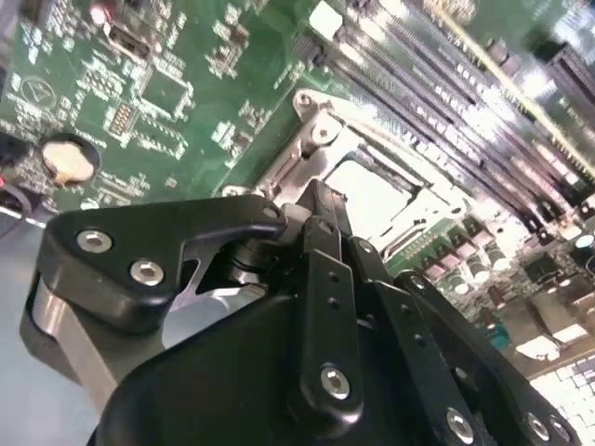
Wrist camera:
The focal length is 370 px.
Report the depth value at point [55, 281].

7.0 centimetres

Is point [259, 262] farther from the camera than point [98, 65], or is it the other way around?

point [98, 65]

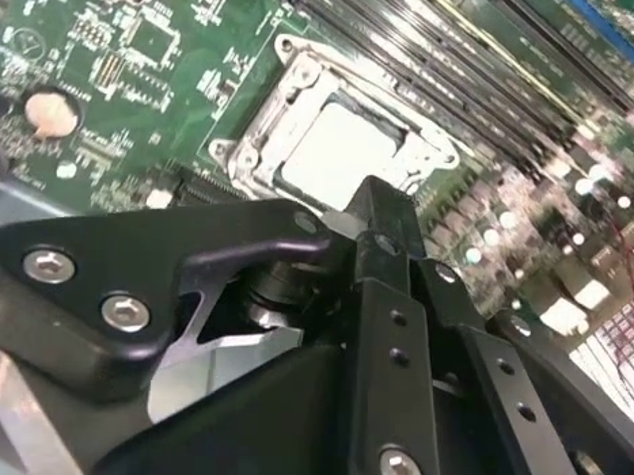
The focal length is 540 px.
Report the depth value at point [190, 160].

25.3 centimetres

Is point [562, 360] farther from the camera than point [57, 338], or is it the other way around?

point [562, 360]

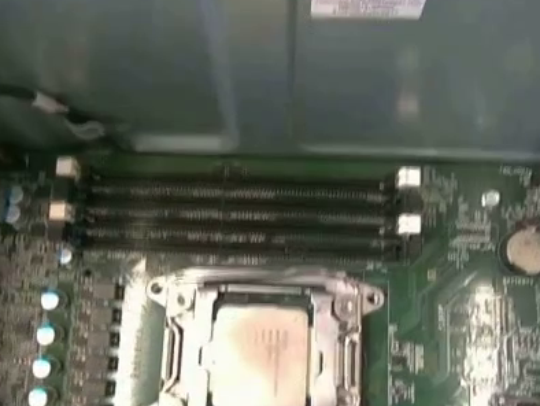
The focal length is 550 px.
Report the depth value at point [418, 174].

23.2 centimetres

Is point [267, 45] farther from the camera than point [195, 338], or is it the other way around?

point [195, 338]

